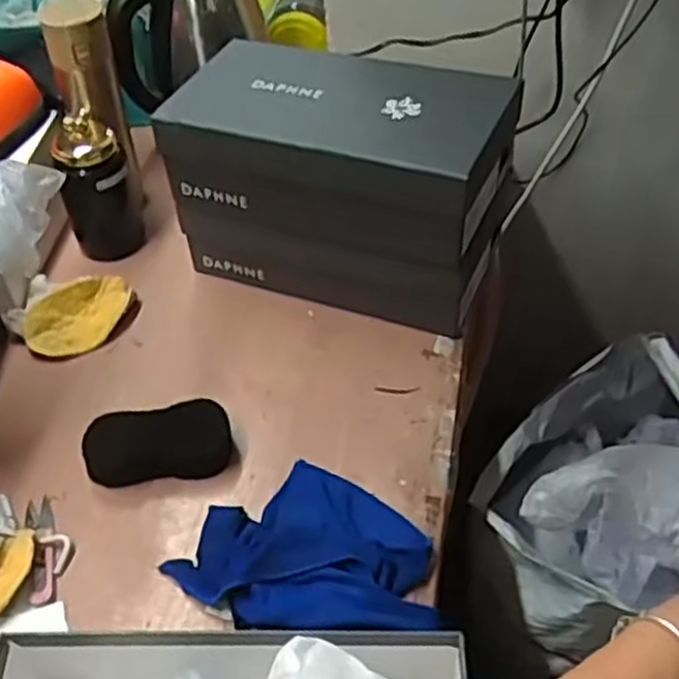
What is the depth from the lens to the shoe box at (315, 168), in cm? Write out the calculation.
Edge pixels: (152, 114), (500, 178)
Real size across the view ~ 32.7 cm
Size in the image = sqrt((500 - 152)**2 + (178 - 114)**2) = 354 px
Focal length ~ 800 px
Distance = focal length * real size / size in the image = 800 * 32.7 / 354 = 73.9 cm
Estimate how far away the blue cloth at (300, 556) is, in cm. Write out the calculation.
Edge pixels: (161, 565), (432, 565)
Real size across the view ~ 21.3 cm
Size in the image = 432 - 161 = 271 px
Distance = focal length * real size / size in the image = 800 * 21.3 / 271 = 62.9 cm
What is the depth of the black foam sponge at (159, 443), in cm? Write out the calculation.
Edge pixels: (82, 459), (233, 434)
Real size across the view ~ 13.3 cm
Size in the image = sqrt((233 - 82)**2 + (459 - 434)**2) = 153 px
Distance = focal length * real size / size in the image = 800 * 13.3 / 153 = 69.5 cm
